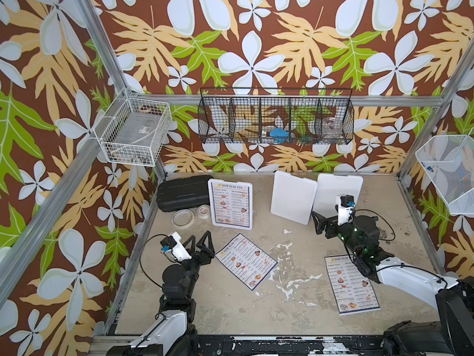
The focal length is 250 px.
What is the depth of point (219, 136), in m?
1.114
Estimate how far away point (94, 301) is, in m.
0.791
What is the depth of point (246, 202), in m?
0.956
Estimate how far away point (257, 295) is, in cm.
86.8
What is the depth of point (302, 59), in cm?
85.2
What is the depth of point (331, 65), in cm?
86.7
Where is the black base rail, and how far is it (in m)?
(208, 351), 0.751 m
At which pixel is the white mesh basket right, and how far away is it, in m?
(469, 175), 0.841 m
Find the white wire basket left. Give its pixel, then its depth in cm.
(133, 131), 86.3 cm
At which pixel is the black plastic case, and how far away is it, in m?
(174, 194), 1.068 m
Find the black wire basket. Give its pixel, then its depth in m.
(242, 115), 1.011 m
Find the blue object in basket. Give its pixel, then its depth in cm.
(279, 135), 95.8 cm
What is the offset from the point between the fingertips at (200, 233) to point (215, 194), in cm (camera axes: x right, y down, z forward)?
2.3, -13.1, 12.5
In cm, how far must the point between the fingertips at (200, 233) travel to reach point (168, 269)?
19.5
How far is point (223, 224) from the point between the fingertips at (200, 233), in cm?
20.4
